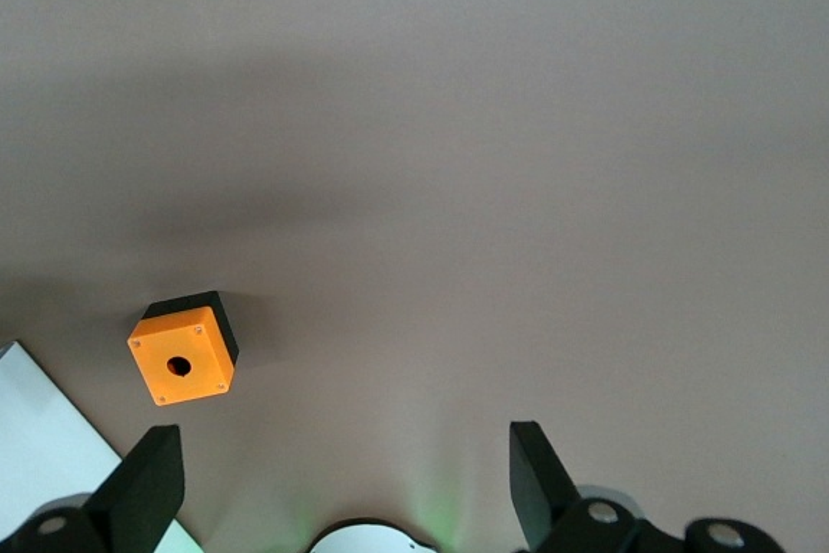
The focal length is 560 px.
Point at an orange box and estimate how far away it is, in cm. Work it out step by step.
Location: (183, 344)
Edges: (134, 359), (233, 338)
Size in the image = √((233 − 134)² + (359 − 338)²) = 101 px
True size ≈ 9.1 cm
Distance from the camera = focal length × true size / size in the image = 560 × 9.1 / 101 = 50.5 cm
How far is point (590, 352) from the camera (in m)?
0.609
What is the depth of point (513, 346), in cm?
59.9
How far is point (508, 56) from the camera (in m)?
0.484
